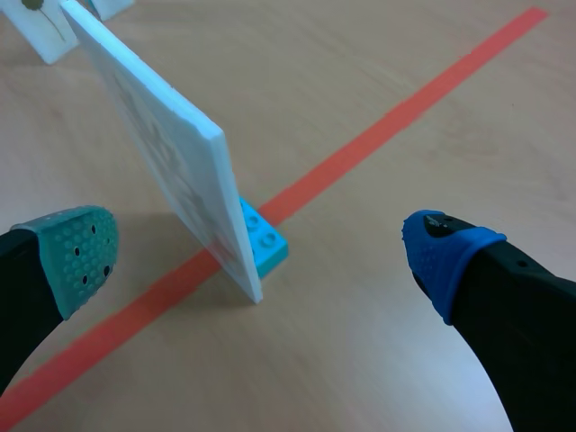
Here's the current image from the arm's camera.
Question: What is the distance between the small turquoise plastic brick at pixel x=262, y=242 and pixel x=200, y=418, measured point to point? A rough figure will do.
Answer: ~10 cm

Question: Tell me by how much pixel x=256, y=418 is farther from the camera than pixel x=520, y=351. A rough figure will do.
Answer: ~12 cm

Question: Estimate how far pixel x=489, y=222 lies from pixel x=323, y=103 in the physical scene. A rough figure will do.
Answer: ~16 cm

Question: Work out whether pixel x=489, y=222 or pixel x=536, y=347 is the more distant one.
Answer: pixel x=489, y=222

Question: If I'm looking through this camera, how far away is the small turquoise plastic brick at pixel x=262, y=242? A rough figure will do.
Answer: ~22 cm

